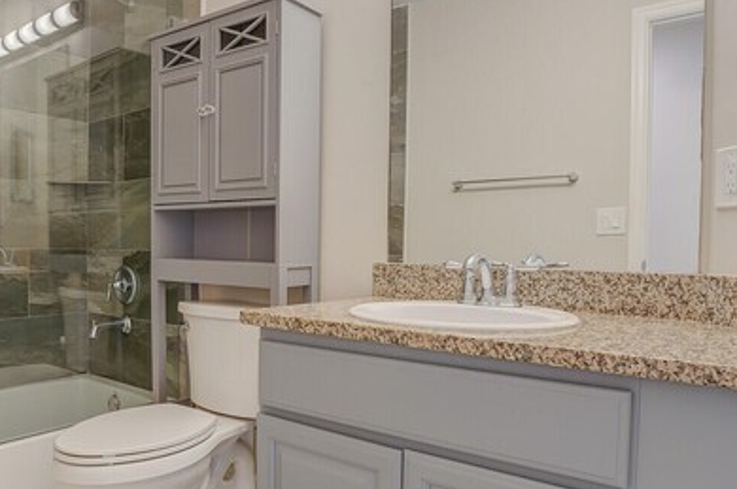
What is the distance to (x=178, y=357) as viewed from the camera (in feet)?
7.21

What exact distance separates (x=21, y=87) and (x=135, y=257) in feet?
2.71

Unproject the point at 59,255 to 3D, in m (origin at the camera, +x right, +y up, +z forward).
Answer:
(-1.35, -0.05, 2.35)

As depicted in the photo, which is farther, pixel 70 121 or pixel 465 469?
pixel 70 121

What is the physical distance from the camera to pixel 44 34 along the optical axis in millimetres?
2283

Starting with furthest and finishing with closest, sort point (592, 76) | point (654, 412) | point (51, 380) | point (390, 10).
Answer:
point (51, 380) → point (390, 10) → point (592, 76) → point (654, 412)

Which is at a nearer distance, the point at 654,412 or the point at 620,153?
the point at 654,412

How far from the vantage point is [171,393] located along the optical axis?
2.19 m

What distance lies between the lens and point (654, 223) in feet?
4.50

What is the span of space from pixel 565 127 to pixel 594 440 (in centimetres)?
83

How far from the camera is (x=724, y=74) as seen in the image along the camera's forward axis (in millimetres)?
1308

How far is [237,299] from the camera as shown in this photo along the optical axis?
216 cm

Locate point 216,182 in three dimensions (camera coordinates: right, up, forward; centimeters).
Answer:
(-53, 21, 191)

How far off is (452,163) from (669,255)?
0.59 meters

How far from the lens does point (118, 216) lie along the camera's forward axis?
2.39 metres

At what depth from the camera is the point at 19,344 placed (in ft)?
7.28

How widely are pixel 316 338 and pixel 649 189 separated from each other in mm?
835

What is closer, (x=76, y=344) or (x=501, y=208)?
(x=501, y=208)

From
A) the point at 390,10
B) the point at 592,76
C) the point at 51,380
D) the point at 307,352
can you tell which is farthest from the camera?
the point at 51,380

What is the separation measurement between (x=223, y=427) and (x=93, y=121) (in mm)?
1490

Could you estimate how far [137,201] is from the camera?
2.32 metres

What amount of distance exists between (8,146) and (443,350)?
2.06m

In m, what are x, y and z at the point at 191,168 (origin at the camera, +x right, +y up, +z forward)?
(-0.63, 0.27, 1.98)
